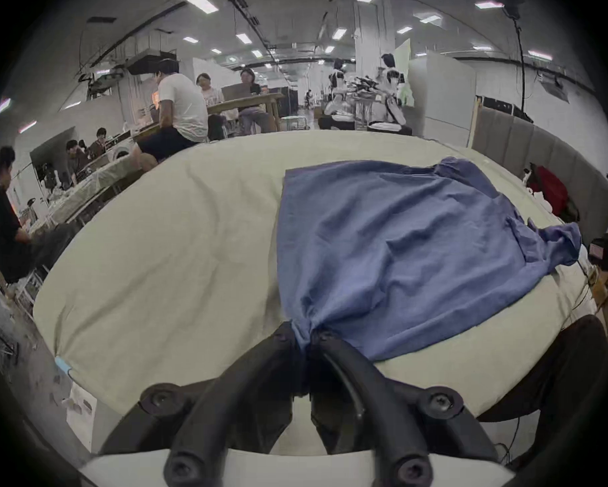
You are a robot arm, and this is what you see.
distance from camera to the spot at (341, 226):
223 mm
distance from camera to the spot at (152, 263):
220 mm
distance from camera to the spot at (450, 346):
118 mm
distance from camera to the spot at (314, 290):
157 mm
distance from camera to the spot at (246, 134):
2158 mm
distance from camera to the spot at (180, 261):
221 mm
